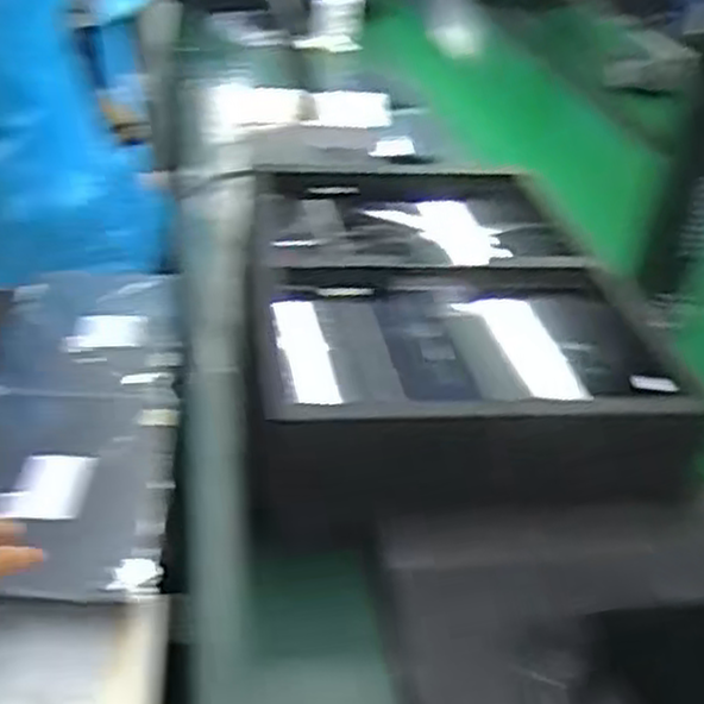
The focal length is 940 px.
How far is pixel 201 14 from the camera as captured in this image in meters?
1.671

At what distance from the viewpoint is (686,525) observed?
60.4 centimetres

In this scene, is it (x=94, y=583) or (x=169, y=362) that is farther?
(x=169, y=362)

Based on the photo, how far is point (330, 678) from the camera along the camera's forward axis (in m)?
0.522

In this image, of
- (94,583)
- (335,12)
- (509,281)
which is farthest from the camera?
(335,12)

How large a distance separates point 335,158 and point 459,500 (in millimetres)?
522

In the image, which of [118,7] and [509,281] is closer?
[509,281]

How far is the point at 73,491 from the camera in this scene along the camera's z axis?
74.2 centimetres

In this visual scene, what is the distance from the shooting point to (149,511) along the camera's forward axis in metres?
0.737

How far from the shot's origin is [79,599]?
660mm

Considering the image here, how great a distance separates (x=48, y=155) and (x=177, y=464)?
662 mm

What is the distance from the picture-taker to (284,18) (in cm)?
163.0

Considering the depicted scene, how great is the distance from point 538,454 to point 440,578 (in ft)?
0.359

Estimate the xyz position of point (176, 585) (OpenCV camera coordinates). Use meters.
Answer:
(-0.132, 0.176, 0.706)

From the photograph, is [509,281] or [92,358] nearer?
[509,281]

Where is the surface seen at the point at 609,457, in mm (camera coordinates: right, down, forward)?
(167, 68, 613)

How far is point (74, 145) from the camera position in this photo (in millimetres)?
1230

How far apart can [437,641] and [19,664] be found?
0.305 m

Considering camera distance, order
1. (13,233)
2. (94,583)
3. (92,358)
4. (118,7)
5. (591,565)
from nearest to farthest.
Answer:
(591,565), (94,583), (92,358), (118,7), (13,233)

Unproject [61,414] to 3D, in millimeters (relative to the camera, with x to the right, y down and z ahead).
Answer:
(-258, 55, 828)

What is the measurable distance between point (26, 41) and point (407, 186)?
589 millimetres

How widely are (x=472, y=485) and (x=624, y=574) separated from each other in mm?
111

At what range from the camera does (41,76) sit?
118.9cm
